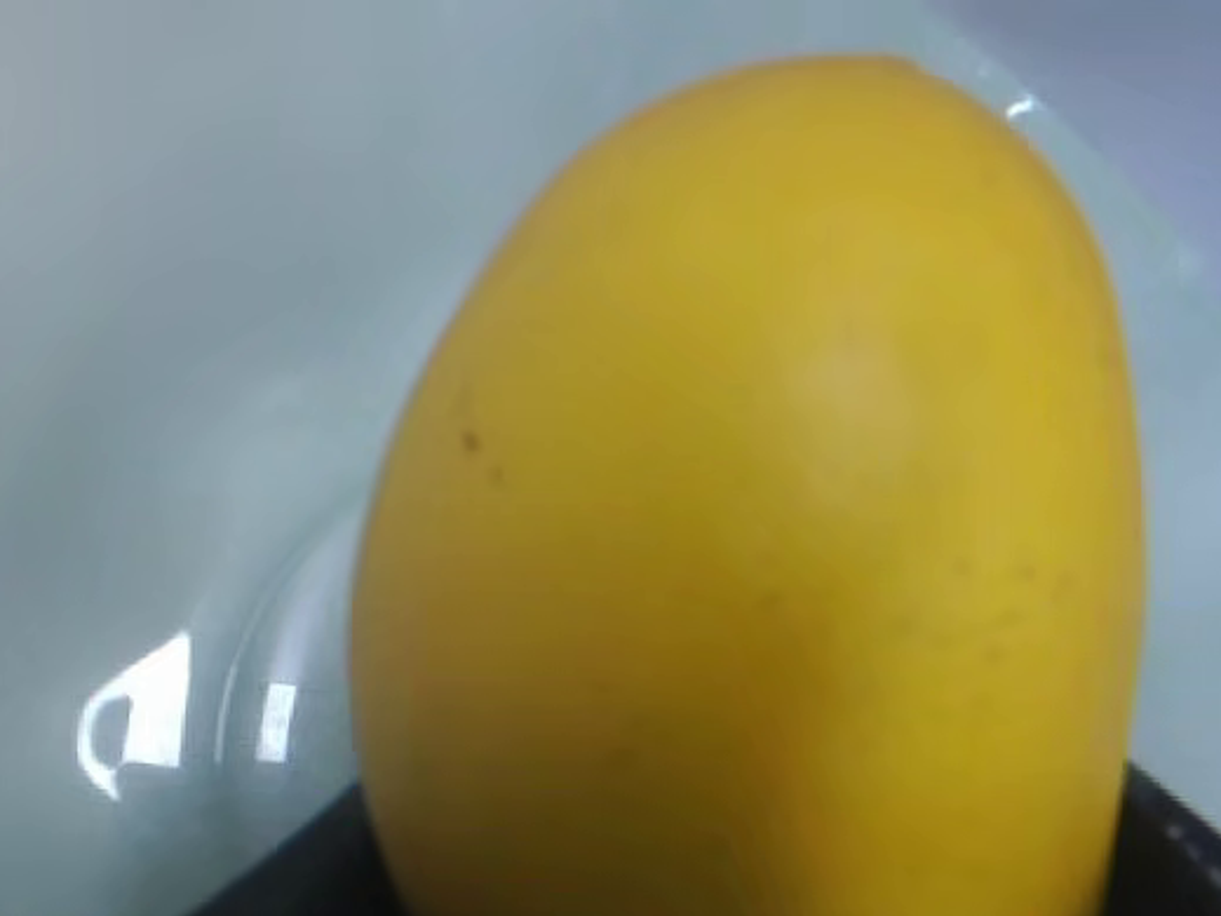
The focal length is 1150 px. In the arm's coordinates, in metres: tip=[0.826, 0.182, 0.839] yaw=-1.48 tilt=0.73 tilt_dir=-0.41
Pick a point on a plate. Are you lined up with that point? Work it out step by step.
Plate: pixel (165, 351)
Spot straight below the gripper: (749, 825)
Error right in the picture ≈ -0.065 m
Error up in the picture ≈ 0.062 m
Picture right, in the arm's axes = (cos(yaw), sin(yaw)) = (cos(-1.48), sin(-1.48)) = (0.091, -0.996)
Picture up, in the arm's axes = (-sin(yaw), cos(yaw)) = (0.996, 0.091)
Move = error right · picture right + error up · picture up = -0.065 · (0.091, -0.996) + 0.062 · (0.996, 0.091) = (0.056, 0.070) m
New position = tip + move = (0.826, 0.182) + (0.056, 0.070) = (0.882, 0.252) m
Distance to move = √(0.056² + 0.070²) = 0.090 m
Lined up (within 0.02 m)? 0.090 ≥ 0.02, so no
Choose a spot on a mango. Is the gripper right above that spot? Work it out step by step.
Mango: pixel (752, 611)
Spot straight below the gripper: (749, 825)
Error right in the picture ≈ -0.022 m
Error up in the picture ≈ 0.013 m
Picture right, in the arm's axes = (cos(yaw), sin(yaw)) = (cos(-1.48), sin(-1.48)) = (0.091, -0.996)
Picture up, in the arm's axes = (-sin(yaw), cos(yaw)) = (0.996, 0.091)
Move = error right · picture right + error up · picture up = -0.022 · (0.091, -0.996) + 0.013 · (0.996, 0.091) = (0.011, 0.023) m
New position = tip + move = (0.826, 0.182) + (0.011, 0.023) = (0.837, 0.205) m
Distance to move = √(0.011² + 0.023²) = 0.025 m
Lined up (within 0.02 m)? 0.025 ≥ 0.02, so no
